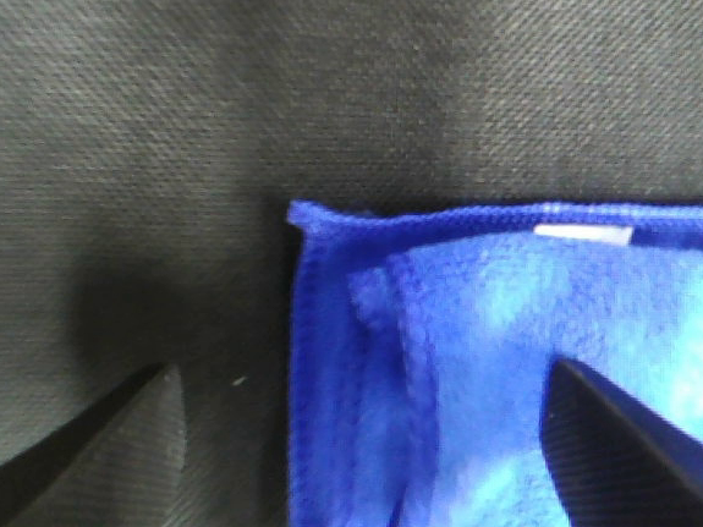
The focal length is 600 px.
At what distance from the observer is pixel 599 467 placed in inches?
3.87

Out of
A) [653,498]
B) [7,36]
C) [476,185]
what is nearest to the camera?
[653,498]

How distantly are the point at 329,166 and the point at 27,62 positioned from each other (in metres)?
0.064

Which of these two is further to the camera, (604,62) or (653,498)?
(604,62)

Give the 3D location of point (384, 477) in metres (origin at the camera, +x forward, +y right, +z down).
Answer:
(0.138, 0.008, 0.048)

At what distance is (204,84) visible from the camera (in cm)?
12.7

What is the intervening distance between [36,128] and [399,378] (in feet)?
0.303

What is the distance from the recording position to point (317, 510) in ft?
0.460

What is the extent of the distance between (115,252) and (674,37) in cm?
13.7

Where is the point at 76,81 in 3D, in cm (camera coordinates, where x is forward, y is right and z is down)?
(12.4, -5.6, -3.7)

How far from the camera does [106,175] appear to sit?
0.421 feet

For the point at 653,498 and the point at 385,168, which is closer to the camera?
the point at 653,498

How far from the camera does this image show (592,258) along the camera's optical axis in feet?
0.460

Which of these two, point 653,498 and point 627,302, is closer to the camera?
point 653,498

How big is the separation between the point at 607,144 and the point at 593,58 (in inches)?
0.81

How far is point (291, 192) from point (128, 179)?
34mm

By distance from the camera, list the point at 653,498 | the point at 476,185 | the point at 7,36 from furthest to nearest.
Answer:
the point at 476,185 > the point at 7,36 > the point at 653,498

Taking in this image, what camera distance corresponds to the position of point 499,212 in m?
0.140

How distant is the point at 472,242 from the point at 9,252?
0.099 meters

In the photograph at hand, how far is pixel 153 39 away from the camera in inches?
4.89

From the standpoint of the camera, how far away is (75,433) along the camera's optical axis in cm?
9.0

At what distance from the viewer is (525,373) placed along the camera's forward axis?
0.134m

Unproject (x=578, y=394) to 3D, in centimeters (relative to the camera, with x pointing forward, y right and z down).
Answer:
(10.5, 3.9, 2.3)
